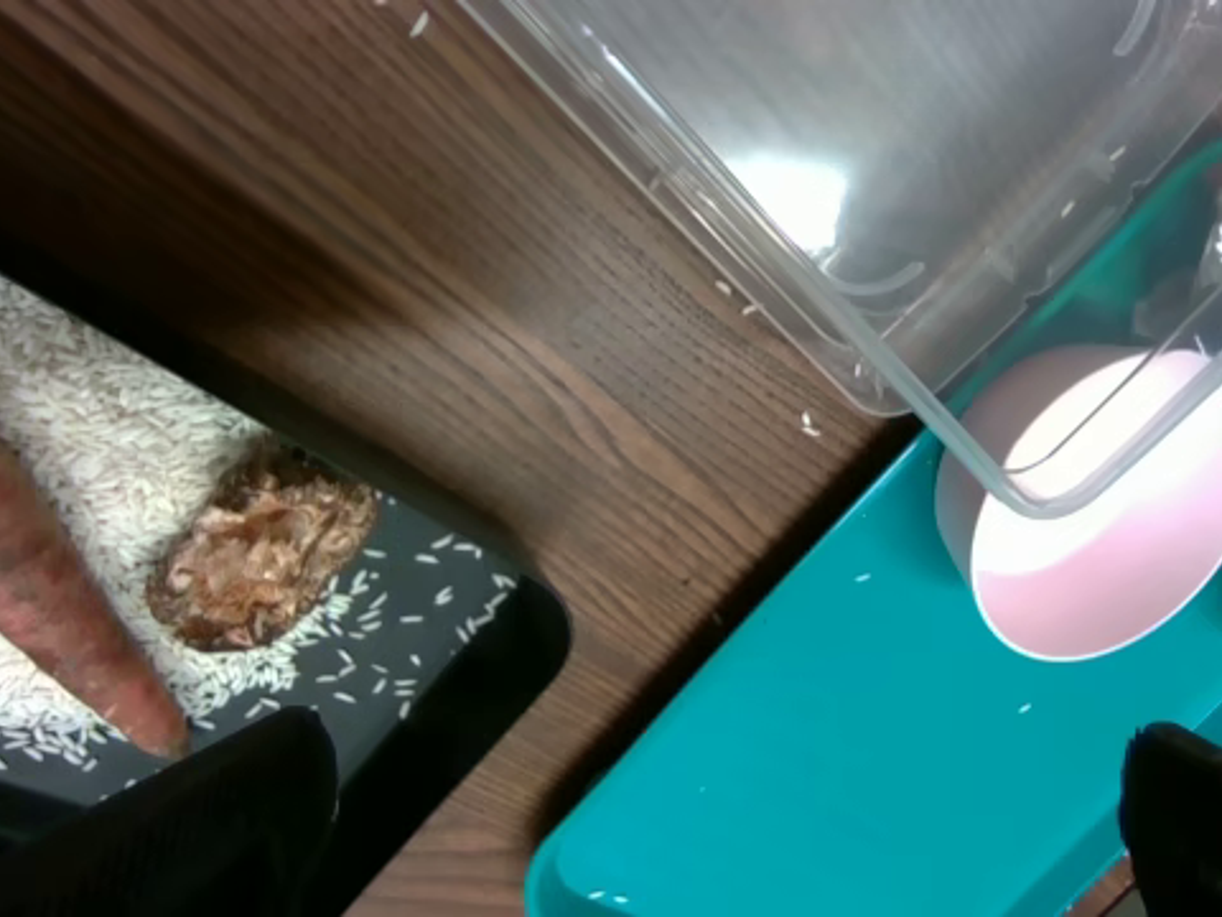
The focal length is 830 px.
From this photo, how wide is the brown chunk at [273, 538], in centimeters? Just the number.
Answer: 3.6
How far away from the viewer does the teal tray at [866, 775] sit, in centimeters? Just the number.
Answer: 37.1
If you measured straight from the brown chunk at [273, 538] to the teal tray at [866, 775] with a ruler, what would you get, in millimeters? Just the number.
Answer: 267
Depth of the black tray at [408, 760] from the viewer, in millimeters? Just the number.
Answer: 275
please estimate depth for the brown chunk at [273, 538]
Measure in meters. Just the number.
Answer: 0.218
